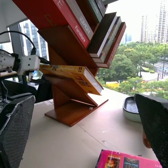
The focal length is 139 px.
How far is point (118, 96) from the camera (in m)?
0.722
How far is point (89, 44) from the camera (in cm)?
49.2
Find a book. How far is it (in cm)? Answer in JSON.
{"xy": [69, 71], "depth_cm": 41.9}
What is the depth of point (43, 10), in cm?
37.9
